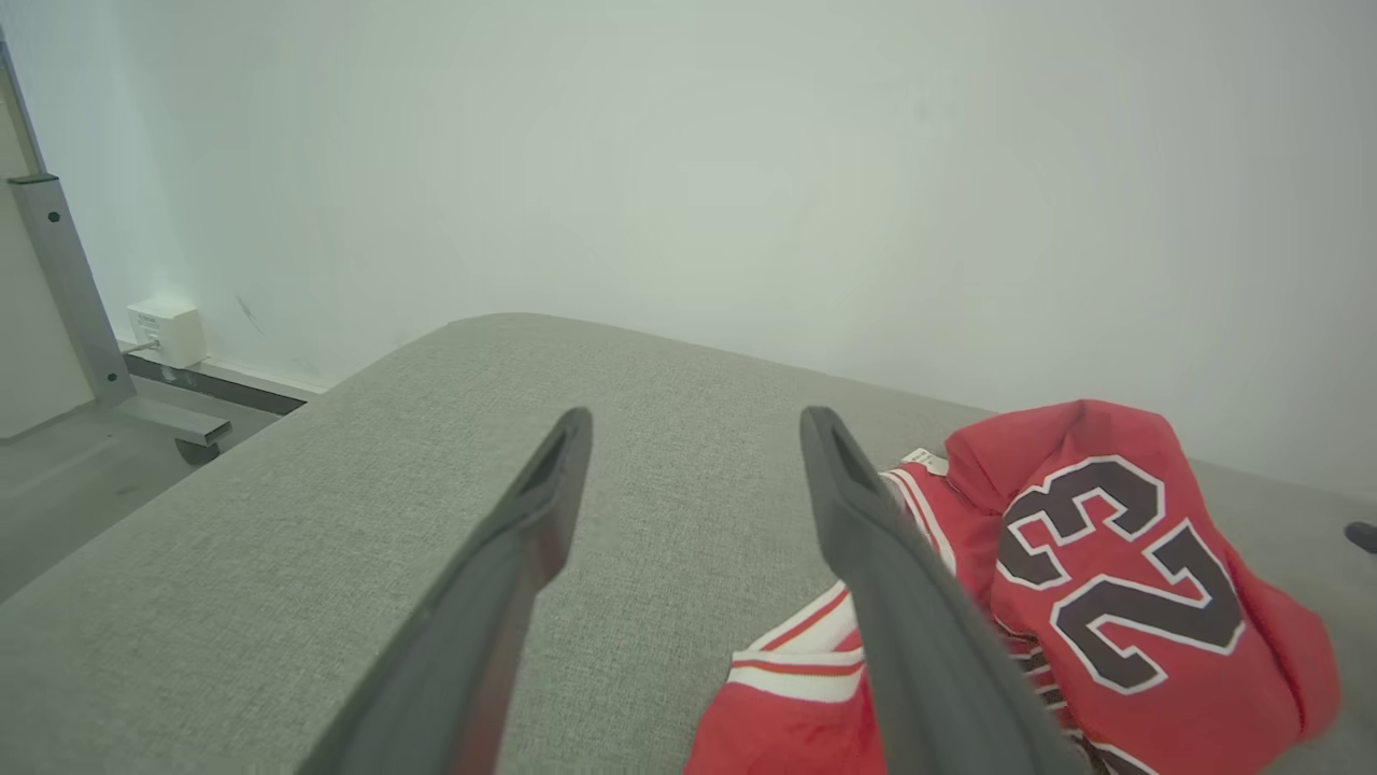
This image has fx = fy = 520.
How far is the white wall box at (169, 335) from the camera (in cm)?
82.8
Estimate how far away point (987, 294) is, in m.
0.585
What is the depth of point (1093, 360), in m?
0.596
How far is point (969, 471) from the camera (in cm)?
30.1
